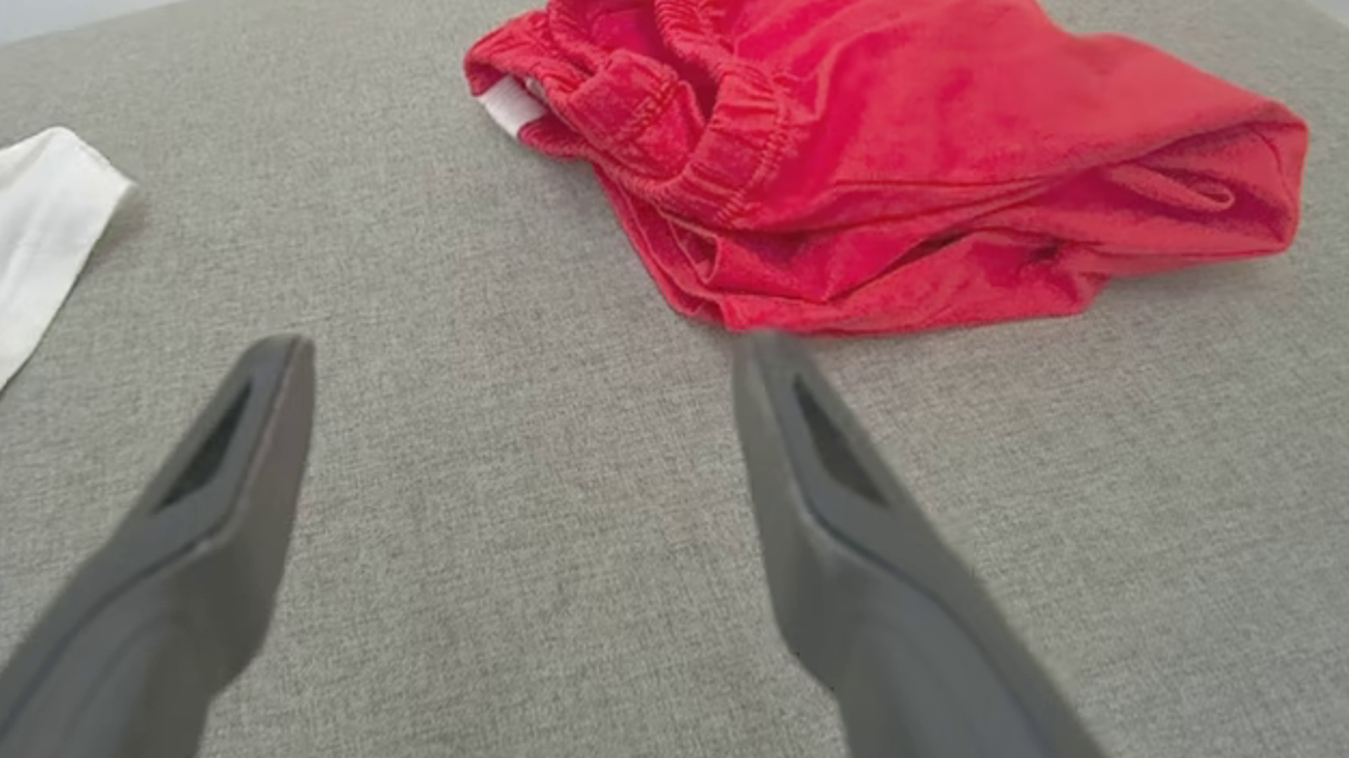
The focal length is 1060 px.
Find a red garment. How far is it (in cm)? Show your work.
Position in the image: (897, 162)
Edge pixels: (545, 152), (1247, 92)
Size in pixels = √((1247 − 545)² + (152 − 92)²) = 705 px
Actual size ≈ 17.0 cm
Depth = focal length × actual size / size in pixels = 1060 × 17.0 / 705 = 25.6 cm
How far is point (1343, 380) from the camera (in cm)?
23.3
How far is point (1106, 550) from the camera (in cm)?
20.9
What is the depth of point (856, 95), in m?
0.243
